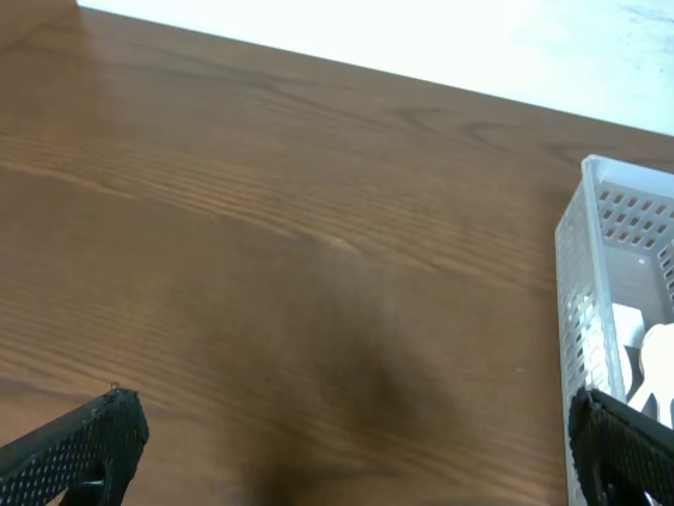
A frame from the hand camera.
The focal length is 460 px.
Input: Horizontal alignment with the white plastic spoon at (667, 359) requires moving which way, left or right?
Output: Right, I think.
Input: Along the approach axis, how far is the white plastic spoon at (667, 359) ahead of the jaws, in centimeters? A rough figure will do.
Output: 22 cm or so.
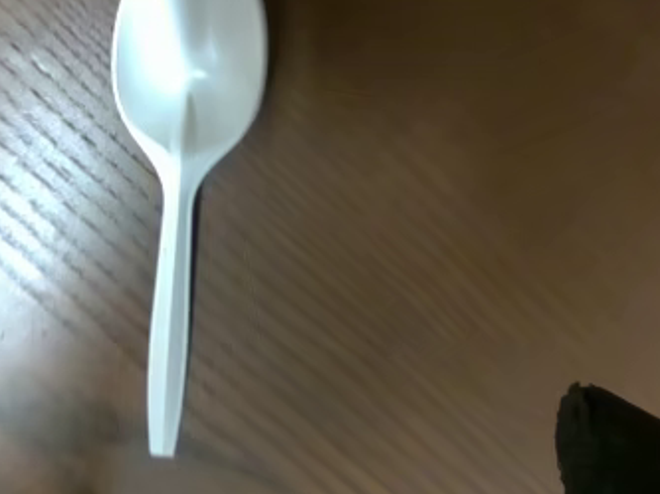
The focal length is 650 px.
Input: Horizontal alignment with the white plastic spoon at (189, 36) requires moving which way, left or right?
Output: Left, I think.
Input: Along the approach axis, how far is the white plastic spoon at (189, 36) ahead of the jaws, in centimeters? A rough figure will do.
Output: 8 cm or so.
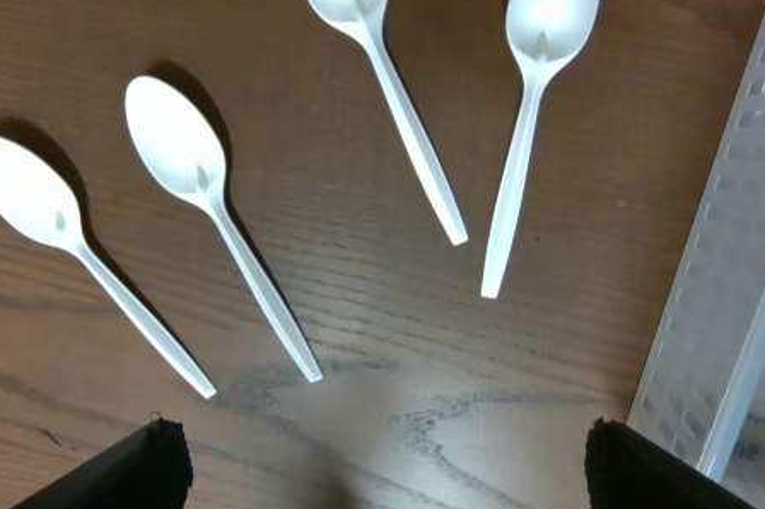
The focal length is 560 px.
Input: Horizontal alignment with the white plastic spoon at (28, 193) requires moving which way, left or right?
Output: Left, I think.
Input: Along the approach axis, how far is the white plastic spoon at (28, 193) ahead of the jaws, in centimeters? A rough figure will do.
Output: 18 cm or so.
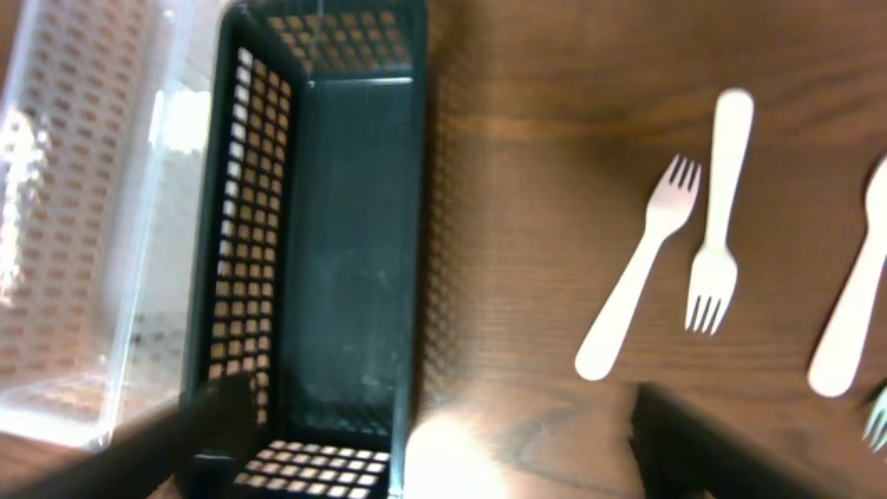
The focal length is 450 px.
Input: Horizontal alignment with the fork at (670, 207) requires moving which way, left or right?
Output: Right, I think.
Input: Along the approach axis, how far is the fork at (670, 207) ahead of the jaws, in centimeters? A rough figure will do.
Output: 20 cm or so.
